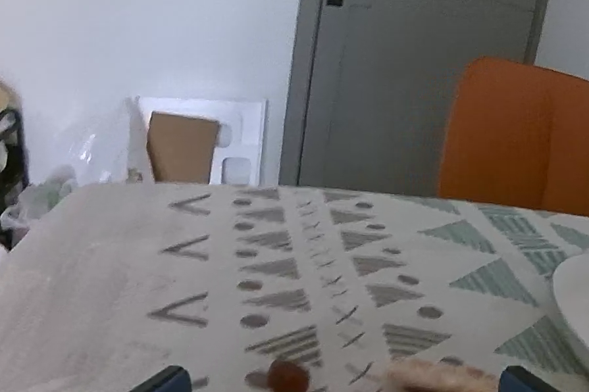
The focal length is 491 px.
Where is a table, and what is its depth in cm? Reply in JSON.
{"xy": [102, 290], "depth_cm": 32.8}
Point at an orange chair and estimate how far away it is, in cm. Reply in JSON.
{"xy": [546, 144], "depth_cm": 83.0}
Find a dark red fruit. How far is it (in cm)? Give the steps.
Location: (288, 379)
Endpoints: (268, 371), (307, 390)
Size in pixels = sqrt((307 - 268)^2 + (390 - 371)^2) = 43 px
Real size: about 2.5 cm
Distance = focal length * real size / size in pixels = 491 * 2.5 / 43 = 28.5 cm
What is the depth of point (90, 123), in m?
1.403
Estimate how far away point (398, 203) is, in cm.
53.6
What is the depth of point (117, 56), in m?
1.455
